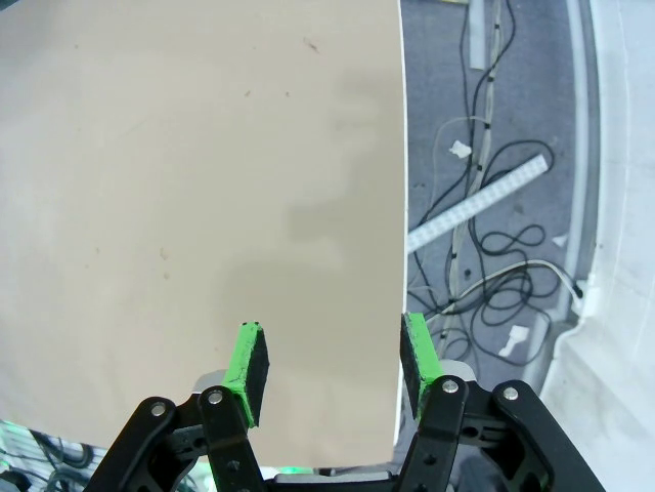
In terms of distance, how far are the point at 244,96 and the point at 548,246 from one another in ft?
3.672

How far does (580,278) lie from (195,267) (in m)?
1.247

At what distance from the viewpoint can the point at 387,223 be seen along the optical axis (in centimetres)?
30.5

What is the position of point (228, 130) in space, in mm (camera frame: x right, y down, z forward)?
(-82, -111, 308)

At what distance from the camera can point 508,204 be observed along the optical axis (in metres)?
1.058

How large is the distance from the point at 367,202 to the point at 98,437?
49.3cm

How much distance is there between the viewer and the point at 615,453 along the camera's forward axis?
855 mm

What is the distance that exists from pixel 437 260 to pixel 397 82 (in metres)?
0.921

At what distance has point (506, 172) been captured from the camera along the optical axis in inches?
40.82

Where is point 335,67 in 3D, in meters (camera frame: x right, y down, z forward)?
(0.011, -0.158, 0.283)

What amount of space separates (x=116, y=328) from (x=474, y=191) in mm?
1020

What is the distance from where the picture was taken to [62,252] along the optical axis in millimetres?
370

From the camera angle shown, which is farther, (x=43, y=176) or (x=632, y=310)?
(x=632, y=310)

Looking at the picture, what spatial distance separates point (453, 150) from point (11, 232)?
1.092 meters

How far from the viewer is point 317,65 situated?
11.20 inches

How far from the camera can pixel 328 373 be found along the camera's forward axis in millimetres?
343

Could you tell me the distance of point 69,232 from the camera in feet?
1.187

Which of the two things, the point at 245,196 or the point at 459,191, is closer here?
the point at 245,196

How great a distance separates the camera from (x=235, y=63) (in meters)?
0.294

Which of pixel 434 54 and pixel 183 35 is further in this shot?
pixel 434 54

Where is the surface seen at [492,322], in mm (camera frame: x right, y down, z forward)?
(573, 217, 1154)
